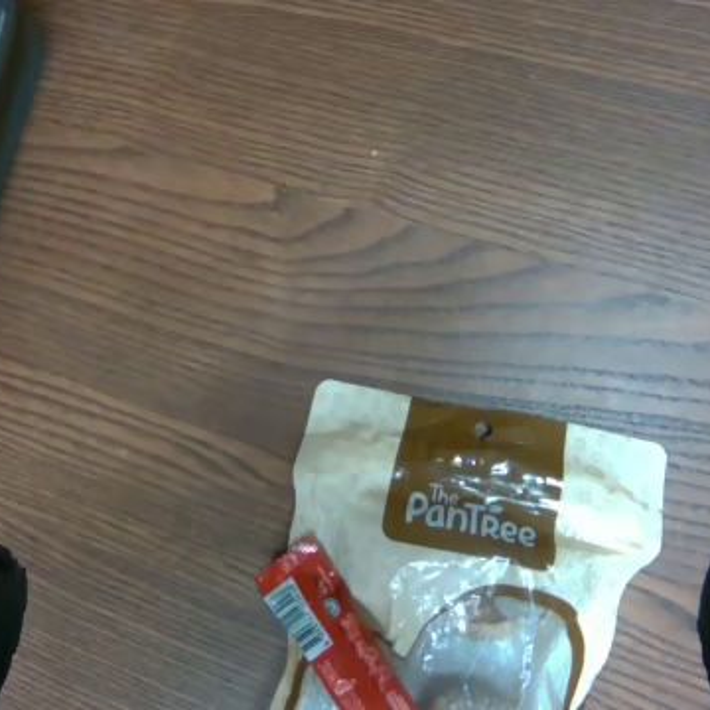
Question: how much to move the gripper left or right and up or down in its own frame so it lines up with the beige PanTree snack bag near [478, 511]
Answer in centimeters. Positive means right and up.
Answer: 5.5, -10.9

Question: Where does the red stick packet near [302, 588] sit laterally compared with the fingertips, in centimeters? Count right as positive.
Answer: -2.1

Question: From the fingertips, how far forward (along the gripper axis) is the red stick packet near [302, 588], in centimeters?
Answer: 13.5

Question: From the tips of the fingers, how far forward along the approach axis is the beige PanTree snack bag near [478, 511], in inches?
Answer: 5.8

